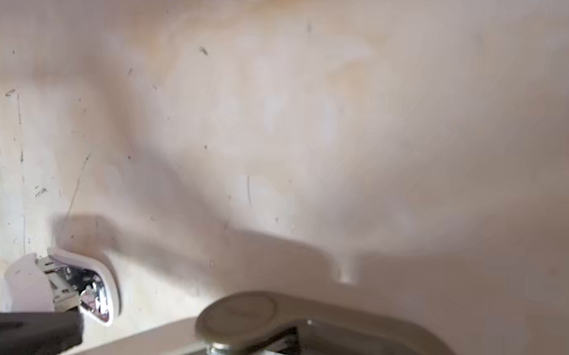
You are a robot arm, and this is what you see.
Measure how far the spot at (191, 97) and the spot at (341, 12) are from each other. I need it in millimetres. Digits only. 54
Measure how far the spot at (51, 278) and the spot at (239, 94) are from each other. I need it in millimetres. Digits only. 129
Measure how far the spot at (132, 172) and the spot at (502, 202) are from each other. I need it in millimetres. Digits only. 120
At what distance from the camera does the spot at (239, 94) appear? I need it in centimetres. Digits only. 11.2
